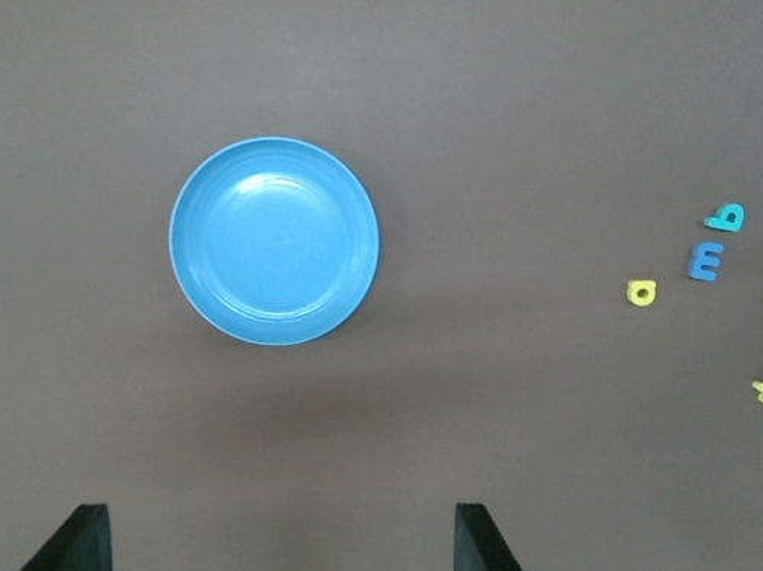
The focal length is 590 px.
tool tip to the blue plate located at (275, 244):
42 centimeters
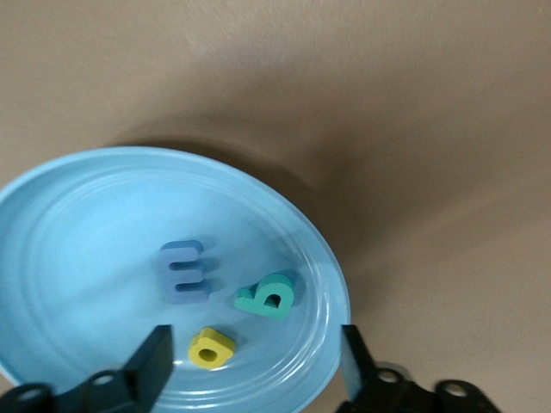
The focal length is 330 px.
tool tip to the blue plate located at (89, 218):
10 centimeters
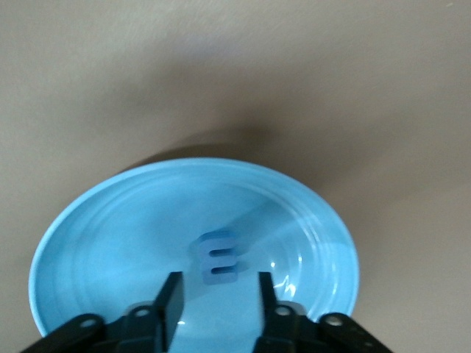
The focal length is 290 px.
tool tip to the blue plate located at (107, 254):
7 centimeters
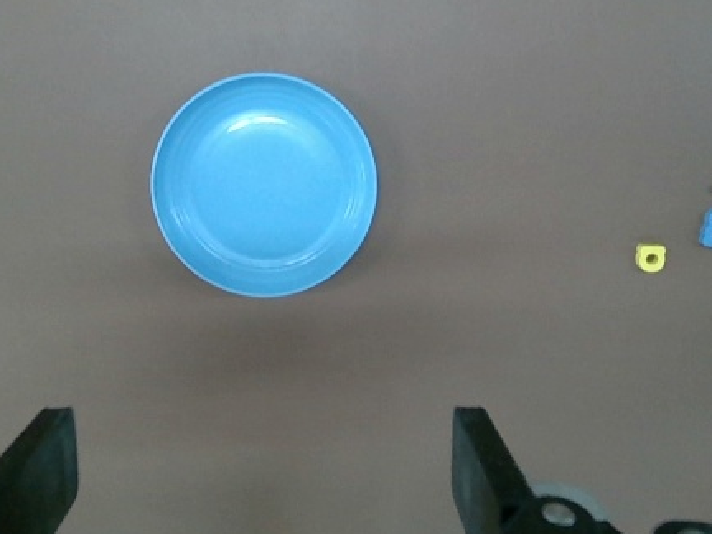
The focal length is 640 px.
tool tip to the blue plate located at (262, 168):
42 centimeters
